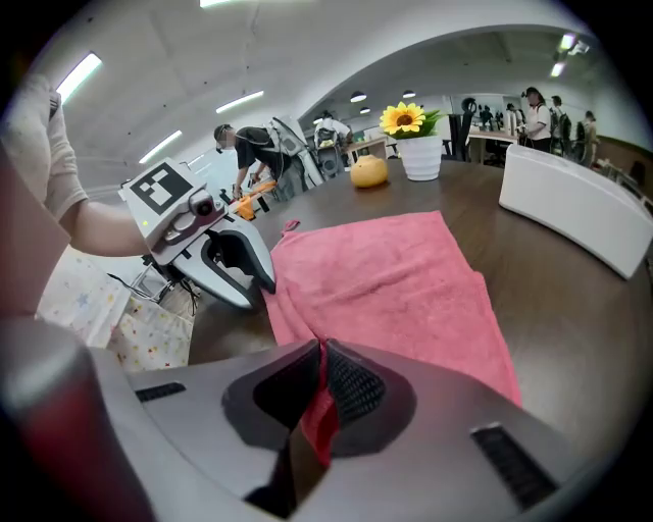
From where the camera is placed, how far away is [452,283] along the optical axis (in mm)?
117

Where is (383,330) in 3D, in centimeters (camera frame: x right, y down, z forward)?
(5.0, 5.7, 12.3)

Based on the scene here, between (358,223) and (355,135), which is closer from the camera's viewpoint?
(358,223)

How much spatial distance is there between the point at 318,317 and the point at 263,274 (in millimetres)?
75

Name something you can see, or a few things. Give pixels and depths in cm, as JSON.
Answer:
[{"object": "towel", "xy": [398, 281], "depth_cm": 14.3}]

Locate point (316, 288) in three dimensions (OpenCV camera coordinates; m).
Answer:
(-0.009, 0.024, 0.165)

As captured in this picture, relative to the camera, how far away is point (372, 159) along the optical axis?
0.329 metres

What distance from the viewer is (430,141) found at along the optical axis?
227mm

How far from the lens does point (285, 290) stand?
0.176 metres

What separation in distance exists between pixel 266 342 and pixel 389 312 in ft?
0.396

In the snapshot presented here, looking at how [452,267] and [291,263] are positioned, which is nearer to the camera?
[452,267]

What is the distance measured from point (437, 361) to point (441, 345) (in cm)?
1.3

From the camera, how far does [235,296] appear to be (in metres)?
0.135

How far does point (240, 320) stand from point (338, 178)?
571 millimetres

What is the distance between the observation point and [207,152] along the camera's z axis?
10.367 feet

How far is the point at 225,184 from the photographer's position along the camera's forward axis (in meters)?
3.727

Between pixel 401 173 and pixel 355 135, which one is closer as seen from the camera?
pixel 401 173

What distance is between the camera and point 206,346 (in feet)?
0.516
